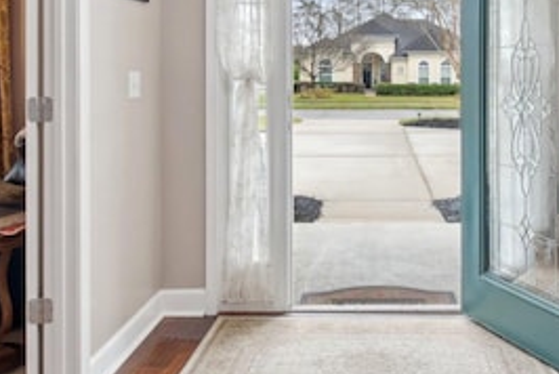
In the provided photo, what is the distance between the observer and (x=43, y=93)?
2.49 meters

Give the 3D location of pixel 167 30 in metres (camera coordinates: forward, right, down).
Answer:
(3.27, -0.56, -0.82)

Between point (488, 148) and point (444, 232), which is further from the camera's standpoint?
point (444, 232)

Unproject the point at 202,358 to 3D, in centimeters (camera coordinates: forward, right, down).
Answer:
(296, -31, 72)

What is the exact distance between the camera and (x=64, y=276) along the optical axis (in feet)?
8.47

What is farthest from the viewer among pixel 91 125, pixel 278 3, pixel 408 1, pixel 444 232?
pixel 408 1

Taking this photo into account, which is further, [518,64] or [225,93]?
[225,93]

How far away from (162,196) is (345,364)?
1.28m

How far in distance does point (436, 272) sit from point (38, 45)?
2.65 meters

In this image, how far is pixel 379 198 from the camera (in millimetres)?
6184

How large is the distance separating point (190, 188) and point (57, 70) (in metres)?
1.10

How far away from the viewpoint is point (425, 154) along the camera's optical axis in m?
7.38

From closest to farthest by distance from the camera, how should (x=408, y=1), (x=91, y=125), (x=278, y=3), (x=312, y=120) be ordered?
(x=91, y=125) → (x=278, y=3) → (x=408, y=1) → (x=312, y=120)

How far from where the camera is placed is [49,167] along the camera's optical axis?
8.22 ft

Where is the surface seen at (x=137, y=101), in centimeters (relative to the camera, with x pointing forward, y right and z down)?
(304, -64, -41)

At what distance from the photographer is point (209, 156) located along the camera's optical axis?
3.33 metres

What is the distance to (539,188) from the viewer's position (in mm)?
2733

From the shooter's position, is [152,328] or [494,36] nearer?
[494,36]

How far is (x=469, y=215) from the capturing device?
3085 mm

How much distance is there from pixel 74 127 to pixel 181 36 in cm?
99

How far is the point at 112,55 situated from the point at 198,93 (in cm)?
64

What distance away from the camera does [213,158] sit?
332cm

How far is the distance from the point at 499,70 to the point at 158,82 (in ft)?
5.62
